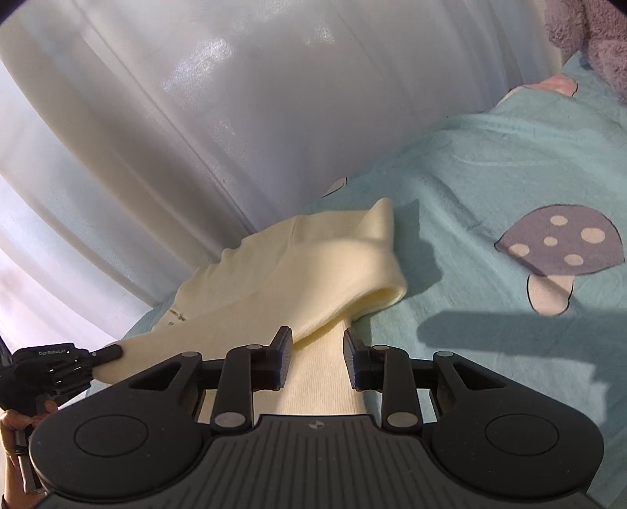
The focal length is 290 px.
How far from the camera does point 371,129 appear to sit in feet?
1.39

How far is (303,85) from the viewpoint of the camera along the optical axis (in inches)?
14.74

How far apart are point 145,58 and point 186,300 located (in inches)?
15.62

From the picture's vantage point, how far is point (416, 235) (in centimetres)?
23.2

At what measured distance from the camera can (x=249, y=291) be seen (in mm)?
342

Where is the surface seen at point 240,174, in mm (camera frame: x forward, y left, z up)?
(458, 117, 153)

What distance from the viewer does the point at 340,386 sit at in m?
0.18

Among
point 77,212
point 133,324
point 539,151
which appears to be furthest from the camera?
point 133,324

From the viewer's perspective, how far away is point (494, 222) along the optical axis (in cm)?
18.6

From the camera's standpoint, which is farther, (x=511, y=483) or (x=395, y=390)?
(x=395, y=390)

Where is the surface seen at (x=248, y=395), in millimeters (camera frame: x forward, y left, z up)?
(67, 15, -31)

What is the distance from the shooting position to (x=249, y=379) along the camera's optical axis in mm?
75

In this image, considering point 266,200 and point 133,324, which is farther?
point 133,324

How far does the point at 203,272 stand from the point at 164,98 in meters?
0.29

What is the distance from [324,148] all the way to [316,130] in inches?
1.27

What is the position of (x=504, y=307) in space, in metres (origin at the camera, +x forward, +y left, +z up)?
(0.146, -0.113, -0.023)

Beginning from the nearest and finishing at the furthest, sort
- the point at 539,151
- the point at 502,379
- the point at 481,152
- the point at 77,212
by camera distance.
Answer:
the point at 502,379
the point at 539,151
the point at 481,152
the point at 77,212

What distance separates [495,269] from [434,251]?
0.175ft

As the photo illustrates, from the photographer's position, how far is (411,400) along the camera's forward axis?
0.06 metres

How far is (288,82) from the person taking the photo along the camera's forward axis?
1.217 ft

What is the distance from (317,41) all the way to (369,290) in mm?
362

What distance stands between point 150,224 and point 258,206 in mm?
192

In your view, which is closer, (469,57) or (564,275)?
(564,275)
